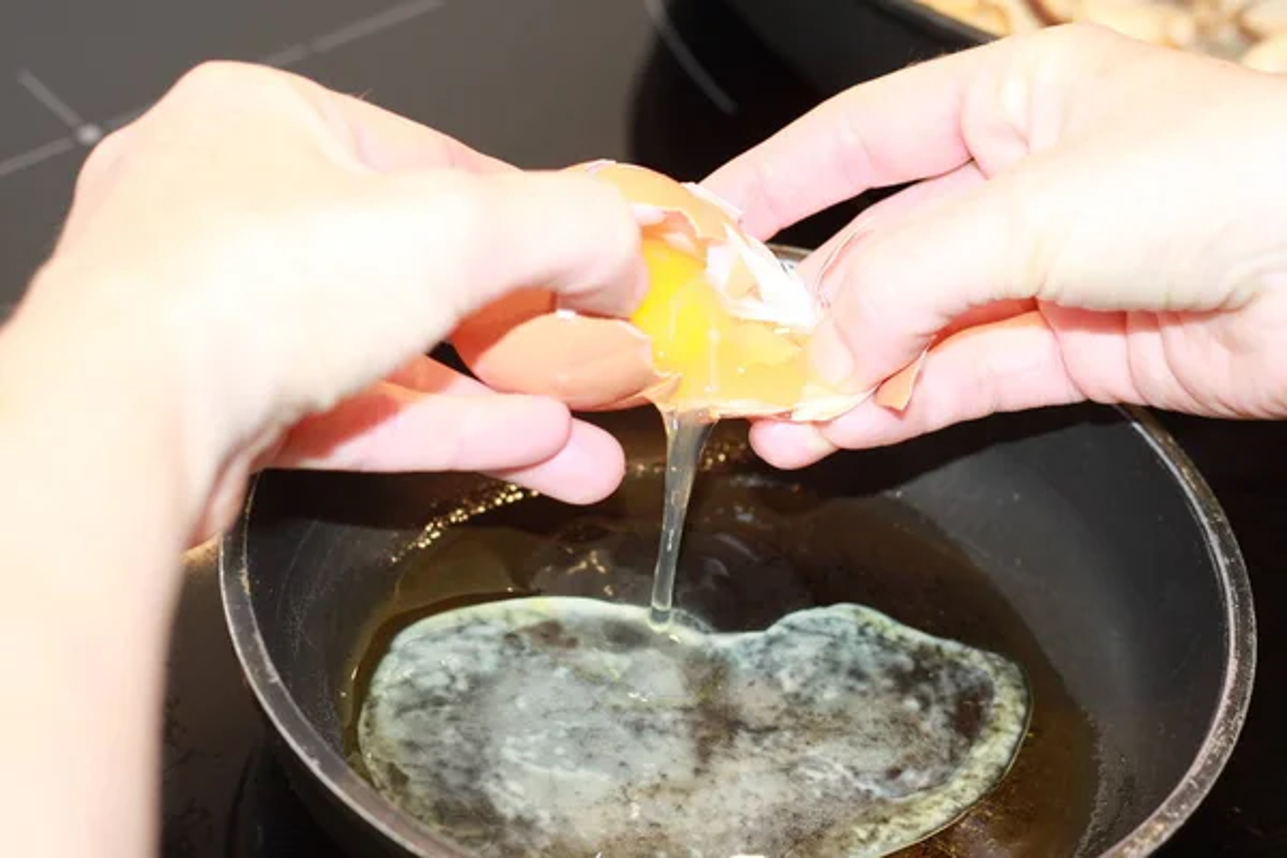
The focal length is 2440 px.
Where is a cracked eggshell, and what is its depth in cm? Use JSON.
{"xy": [620, 346], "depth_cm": 39.7}
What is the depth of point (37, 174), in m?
0.490
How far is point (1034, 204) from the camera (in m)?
0.369
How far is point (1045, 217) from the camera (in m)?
0.370
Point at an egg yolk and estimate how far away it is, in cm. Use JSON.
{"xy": [713, 342], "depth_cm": 40.8}
